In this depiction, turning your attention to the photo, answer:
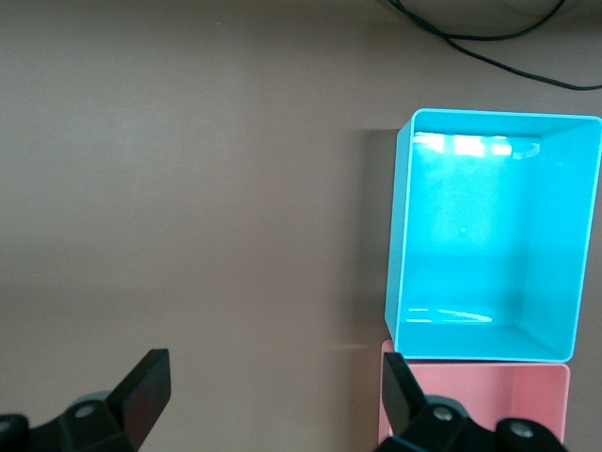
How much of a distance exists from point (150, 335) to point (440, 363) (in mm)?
430

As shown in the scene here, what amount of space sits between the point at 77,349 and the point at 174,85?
438mm

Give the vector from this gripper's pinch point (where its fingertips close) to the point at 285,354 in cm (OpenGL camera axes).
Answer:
(-1.8, -14.2, -41.4)

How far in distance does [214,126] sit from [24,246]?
34.5 centimetres

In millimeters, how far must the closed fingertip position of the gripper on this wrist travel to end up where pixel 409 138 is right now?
360

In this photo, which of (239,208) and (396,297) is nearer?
(396,297)

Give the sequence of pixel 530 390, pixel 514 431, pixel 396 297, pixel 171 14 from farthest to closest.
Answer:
pixel 530 390 > pixel 171 14 > pixel 396 297 > pixel 514 431

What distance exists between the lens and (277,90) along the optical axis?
1.732ft

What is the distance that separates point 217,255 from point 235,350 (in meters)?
0.15

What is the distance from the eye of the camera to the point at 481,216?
0.56m

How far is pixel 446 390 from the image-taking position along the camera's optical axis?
585mm

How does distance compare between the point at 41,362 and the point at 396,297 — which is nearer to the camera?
the point at 396,297

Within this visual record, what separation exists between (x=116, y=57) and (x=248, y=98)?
19.9 cm

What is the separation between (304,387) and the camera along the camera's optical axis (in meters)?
0.58

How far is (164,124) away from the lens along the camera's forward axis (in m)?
0.53

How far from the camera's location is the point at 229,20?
1.690ft

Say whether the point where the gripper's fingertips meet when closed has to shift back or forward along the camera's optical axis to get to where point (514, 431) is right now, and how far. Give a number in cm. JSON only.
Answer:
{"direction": "back", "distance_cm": 6.9}

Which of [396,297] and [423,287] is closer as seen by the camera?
[396,297]

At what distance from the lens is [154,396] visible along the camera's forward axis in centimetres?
13.4

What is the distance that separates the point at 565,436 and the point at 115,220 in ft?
2.65

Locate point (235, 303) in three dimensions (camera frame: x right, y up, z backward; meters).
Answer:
(-0.105, -0.118, -0.566)

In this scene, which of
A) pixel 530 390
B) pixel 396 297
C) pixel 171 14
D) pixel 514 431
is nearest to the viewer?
pixel 514 431

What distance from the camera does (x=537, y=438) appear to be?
9.2 centimetres

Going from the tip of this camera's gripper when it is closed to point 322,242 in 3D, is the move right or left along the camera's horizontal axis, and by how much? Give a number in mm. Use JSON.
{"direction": "right", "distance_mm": 40}

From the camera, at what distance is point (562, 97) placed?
0.53m

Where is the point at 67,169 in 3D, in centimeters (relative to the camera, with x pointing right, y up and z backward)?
(-35.2, 8.6, -53.8)

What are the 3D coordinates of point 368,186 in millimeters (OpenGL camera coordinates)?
(97, 61, -547)
